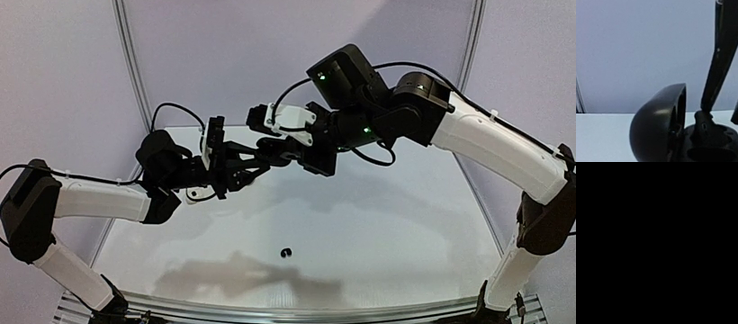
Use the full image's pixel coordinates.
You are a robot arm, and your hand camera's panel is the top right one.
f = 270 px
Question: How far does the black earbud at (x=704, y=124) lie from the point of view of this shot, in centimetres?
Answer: 10.4 centimetres.

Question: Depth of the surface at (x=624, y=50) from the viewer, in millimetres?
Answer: 826 millimetres.

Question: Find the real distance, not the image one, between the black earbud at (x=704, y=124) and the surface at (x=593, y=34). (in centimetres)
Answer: 78.2 centimetres.

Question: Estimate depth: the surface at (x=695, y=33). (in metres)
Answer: 0.749 metres.

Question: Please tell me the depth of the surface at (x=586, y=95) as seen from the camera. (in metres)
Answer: 0.928 metres.

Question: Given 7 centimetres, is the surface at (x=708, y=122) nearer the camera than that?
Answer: No.

